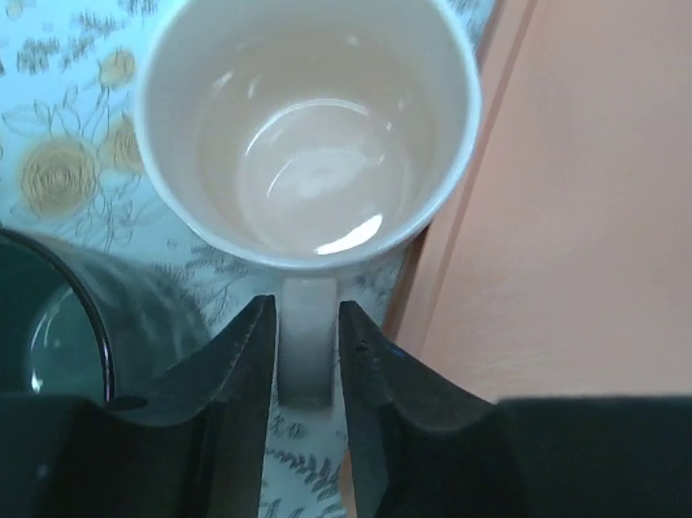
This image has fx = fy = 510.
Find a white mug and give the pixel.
(307,101)
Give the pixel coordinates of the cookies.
I can't see the cookies here.
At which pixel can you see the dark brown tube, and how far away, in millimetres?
The camera can't see the dark brown tube from here.
